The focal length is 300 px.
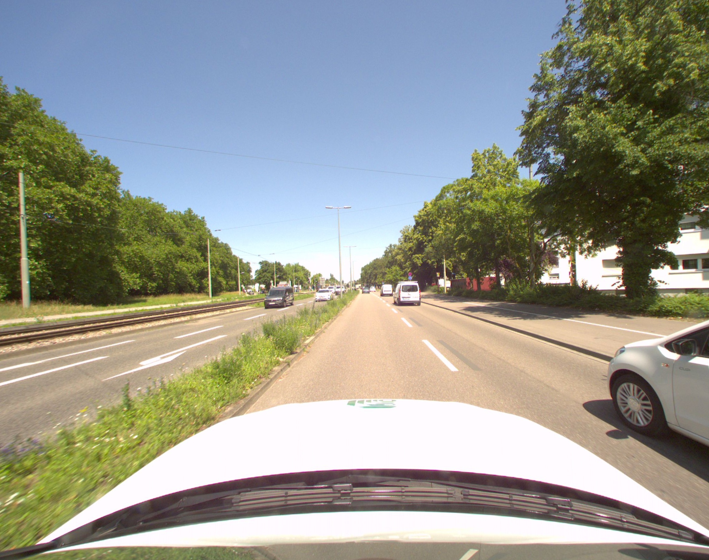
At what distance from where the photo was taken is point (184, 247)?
221 feet

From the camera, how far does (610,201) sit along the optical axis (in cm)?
1193

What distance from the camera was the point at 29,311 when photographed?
844 inches

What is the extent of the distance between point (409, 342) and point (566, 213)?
11.2 meters

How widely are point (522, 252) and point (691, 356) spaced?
22.7 meters

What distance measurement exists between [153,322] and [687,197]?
2398 centimetres

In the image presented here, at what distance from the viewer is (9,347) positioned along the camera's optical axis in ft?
32.8

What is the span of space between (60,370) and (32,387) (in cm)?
122

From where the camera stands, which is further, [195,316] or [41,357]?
[195,316]

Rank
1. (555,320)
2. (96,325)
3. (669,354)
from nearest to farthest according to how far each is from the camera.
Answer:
(669,354) < (555,320) < (96,325)

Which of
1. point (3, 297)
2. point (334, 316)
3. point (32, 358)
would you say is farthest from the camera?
point (3, 297)

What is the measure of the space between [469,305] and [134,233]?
64.9m

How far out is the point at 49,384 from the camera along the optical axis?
226 inches

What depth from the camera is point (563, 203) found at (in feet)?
41.1

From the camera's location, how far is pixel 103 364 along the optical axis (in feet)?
23.4

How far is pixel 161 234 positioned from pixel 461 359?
72999 millimetres

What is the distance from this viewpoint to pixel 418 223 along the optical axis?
193 feet

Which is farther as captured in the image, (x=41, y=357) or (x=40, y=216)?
(x=40, y=216)

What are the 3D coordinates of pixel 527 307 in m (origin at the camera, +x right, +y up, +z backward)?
(9.08, -1.42, -15.38)

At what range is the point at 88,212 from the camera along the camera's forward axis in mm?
27637

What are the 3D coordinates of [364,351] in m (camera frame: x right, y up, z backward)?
(0.27, -1.66, -7.11)

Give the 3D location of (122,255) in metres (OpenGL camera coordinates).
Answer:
(-26.81, 2.72, -36.55)
